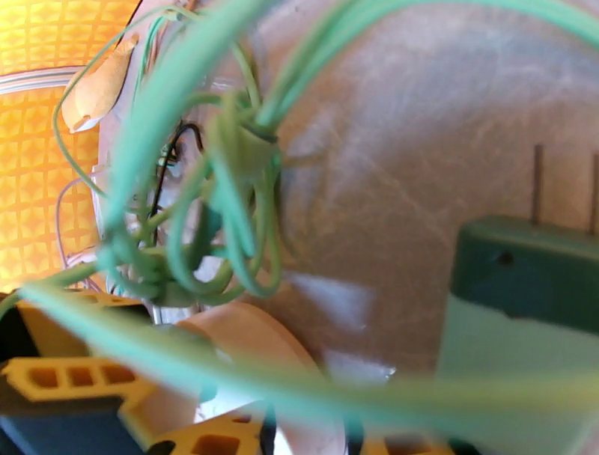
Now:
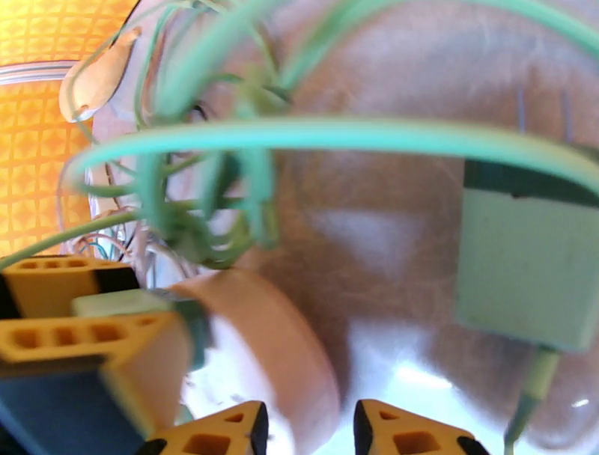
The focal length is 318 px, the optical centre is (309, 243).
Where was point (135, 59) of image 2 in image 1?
[133, 68]
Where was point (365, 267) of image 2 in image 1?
[349, 328]
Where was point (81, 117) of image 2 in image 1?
[84, 126]
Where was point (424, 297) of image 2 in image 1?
[410, 367]
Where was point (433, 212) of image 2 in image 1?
[424, 282]
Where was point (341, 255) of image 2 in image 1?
[326, 312]
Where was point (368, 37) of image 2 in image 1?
[355, 59]
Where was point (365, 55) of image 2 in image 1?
[352, 84]
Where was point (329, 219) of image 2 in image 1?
[313, 273]
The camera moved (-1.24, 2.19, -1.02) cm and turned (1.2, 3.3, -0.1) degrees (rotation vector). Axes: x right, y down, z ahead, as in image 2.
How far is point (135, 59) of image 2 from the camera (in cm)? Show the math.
Same point in image 1: (133, 68)
Lens distortion: too large to triangulate
Depth ~ 28.1 cm
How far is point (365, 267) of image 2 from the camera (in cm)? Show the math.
Same point in image 1: (349, 328)
Lens distortion: small
Without the rotation = (349, 328) rotated by (-1.2, -3.3, 0.1) degrees = (331, 335)
Shift in y = 335 - 267 = 68 px
Pixels from centre = 335 - 243 = 92 px
Depth = (focal length * move down - pixels from centre * move ahead) / shift = (318 * 2.19 - 92 * (-1.02)) / 68 = (696.42 - (-93.84)) / 68 = 790.26 / 68 = 11.6 cm
